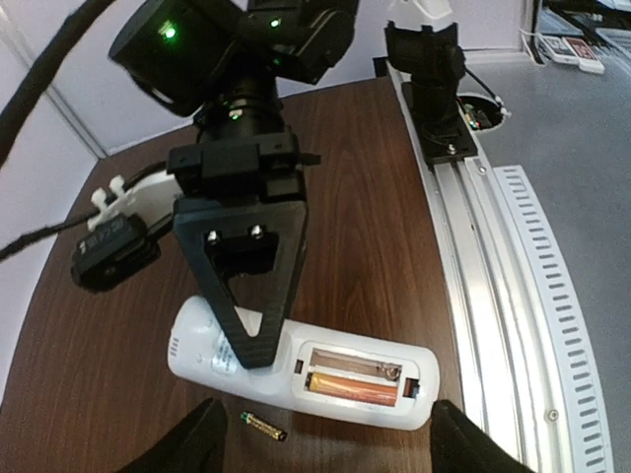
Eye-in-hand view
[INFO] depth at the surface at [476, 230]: 323 millimetres
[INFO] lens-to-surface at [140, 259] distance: 173 millimetres
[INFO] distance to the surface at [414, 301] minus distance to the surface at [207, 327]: 146 millimetres
